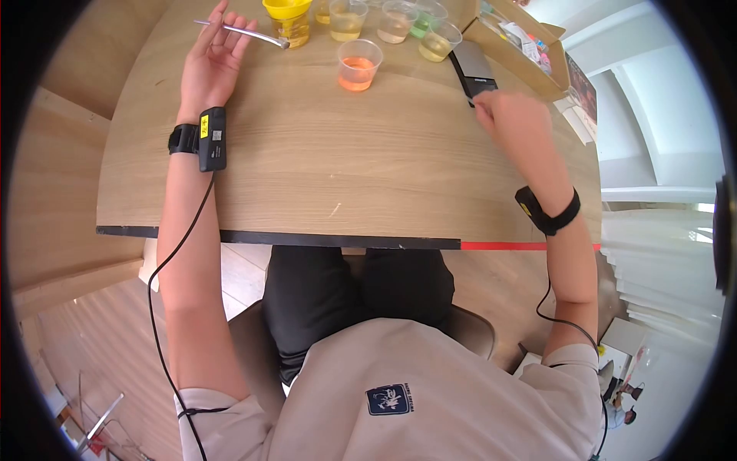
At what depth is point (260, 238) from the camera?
27.4cm

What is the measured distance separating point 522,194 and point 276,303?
0.486 meters

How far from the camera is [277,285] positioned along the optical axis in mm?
463

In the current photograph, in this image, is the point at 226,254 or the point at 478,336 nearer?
the point at 478,336

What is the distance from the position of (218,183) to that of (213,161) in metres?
0.065

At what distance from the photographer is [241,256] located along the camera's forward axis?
943mm

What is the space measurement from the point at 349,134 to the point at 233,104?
17.4 cm

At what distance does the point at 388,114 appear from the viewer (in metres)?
0.292

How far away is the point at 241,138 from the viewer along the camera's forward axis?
259mm

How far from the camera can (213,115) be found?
7.20 inches

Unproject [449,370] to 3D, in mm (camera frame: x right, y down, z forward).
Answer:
(110, 187, 276)

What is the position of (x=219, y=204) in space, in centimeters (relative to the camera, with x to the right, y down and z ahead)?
(-19.7, -3.9, 26.4)

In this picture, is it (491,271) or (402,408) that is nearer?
(402,408)

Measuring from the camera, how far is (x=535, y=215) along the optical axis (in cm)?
26.9

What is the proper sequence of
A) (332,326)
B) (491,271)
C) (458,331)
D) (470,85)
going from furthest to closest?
(491,271), (458,331), (332,326), (470,85)

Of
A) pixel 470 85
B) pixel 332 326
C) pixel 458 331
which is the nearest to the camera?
pixel 470 85

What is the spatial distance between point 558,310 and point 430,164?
32.6 cm

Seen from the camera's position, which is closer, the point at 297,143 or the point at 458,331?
the point at 297,143

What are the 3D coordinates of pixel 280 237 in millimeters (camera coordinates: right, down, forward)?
(-111, 4, 279)

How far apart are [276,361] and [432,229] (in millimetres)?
449

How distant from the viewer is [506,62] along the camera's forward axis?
311 mm

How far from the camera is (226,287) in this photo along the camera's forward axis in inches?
39.31

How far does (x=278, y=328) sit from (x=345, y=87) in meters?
0.467
